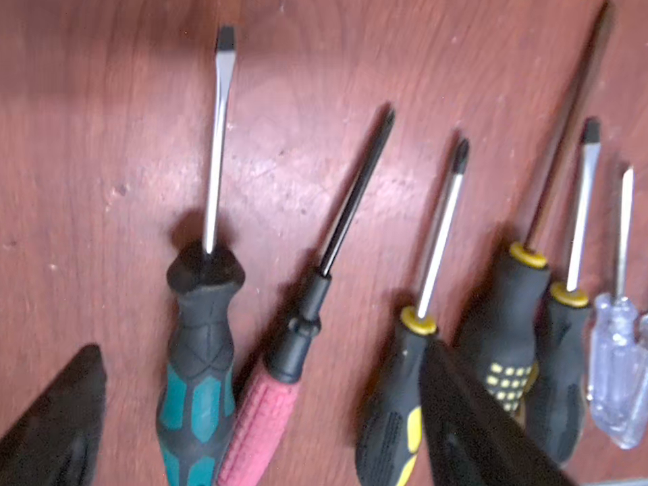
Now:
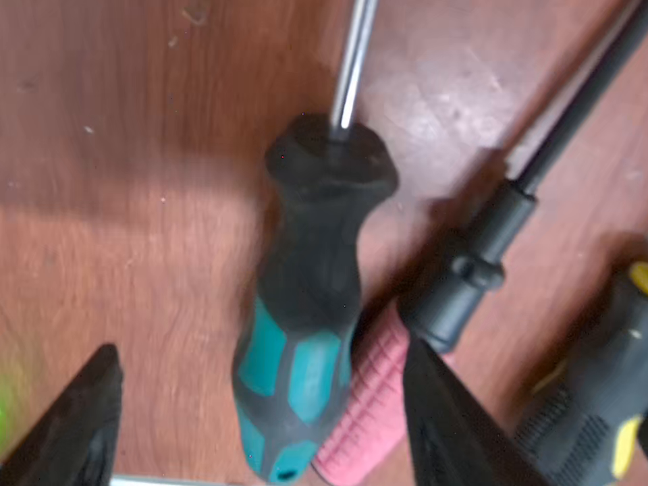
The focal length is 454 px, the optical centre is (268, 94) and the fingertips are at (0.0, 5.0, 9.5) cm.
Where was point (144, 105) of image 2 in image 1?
[89, 248]
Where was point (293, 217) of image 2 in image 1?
[185, 309]
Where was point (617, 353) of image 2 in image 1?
[399, 367]
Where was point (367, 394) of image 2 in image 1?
[247, 421]
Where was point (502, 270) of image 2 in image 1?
[319, 323]
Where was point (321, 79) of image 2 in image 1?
[197, 223]
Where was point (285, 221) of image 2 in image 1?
[181, 312]
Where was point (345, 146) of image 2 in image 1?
[212, 262]
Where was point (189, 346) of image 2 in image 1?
[125, 412]
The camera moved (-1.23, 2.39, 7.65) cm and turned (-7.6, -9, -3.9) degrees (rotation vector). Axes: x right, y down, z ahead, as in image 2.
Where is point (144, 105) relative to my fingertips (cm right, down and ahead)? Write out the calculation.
In image 1: (89, 248)
Lens distortion: small, but non-square pixels can throw off triangulation
Depth ~ 10.4 cm
Right of the camera = (x - centre x) * depth / focal length = (144 - 268) * 10.4 / 454 = -2.8 cm
Down from the camera = (y - centre y) * depth / focal length = (105 - 94) * 10.4 / 454 = 0.3 cm
From the fingertips = (right, down, depth) - fingertips = (-2.8, 0.3, 10.4) - (0.0, 5.0, 9.5) = (-2.8, -4.7, 0.9) cm
Between the fingers? no
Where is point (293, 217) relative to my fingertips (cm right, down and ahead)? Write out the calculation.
In image 1: (185, 309)
Lens distortion: small
With the camera's turn undone = (185, 309) rotated by (7.6, 9, 3.9) degrees = (248, 233)
Disparity in x = 248 - 293 = -45 px
Pixels from centre = 248 - 268 = -20 px
Depth = (focal length * move right - pixels from centre * move ahead) / disparity = (454 * (-1.23) - (-20) * 7.65) / (-45) = (-558.42 - (-153)) / (-45) = -405.42 / (-45) = 9.0 cm
Right of the camera = (x - centre x) * depth / focal length = (293 - 268) * 9.0 / 454 = 0.5 cm
Down from the camera = (y - centre y) * depth / focal length = (217 - 94) * 9.0 / 454 = 2.4 cm
From the fingertips = (right, down, depth) - fingertips = (0.5, 2.4, 9.0) - (0.0, 5.0, 9.5) = (0.5, -2.6, -0.5) cm
Between the fingers? no
